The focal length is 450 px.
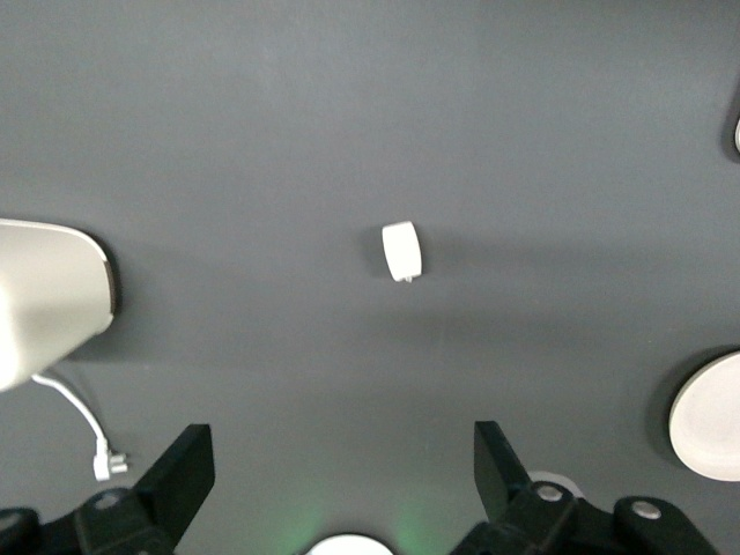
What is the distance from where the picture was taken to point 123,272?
21.46 inches

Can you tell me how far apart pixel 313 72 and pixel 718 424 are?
26.18 inches

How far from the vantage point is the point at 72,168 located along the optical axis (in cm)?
50.5

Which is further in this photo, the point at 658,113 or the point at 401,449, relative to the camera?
the point at 401,449

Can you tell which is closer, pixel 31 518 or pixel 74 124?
pixel 31 518

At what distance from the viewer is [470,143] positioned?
0.484 metres

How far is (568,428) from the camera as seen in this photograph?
59.9cm

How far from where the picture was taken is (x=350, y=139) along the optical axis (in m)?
0.487

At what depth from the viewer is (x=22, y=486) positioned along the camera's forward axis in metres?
0.660

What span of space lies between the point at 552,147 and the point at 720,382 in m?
0.376

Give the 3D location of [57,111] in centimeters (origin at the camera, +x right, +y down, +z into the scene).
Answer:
(-34.5, -18.7, 48.5)

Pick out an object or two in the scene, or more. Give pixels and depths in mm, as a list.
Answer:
- bun (401, 252): 495 mm

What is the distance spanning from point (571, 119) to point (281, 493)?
0.617 metres

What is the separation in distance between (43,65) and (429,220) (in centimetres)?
44.5

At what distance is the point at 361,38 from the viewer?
45.4 cm

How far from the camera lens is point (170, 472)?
121 millimetres

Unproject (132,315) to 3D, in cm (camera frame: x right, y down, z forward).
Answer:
(-30.5, 4.1, 56.4)

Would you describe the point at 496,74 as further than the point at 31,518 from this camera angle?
Yes
